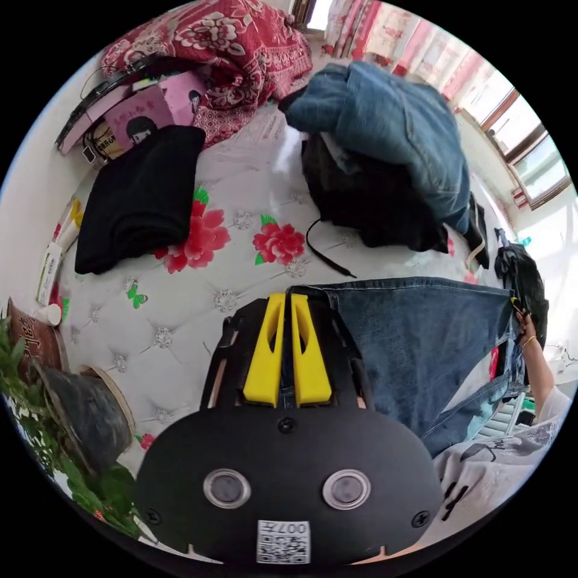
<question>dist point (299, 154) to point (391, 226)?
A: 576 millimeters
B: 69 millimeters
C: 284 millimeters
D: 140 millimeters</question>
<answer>C: 284 millimeters</answer>
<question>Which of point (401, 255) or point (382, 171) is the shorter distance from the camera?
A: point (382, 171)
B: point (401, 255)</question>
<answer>A: point (382, 171)</answer>
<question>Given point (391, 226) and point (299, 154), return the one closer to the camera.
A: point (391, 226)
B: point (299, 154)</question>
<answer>A: point (391, 226)</answer>
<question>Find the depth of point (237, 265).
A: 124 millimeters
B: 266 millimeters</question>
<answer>B: 266 millimeters</answer>
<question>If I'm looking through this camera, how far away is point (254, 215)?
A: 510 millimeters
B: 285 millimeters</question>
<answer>B: 285 millimeters</answer>
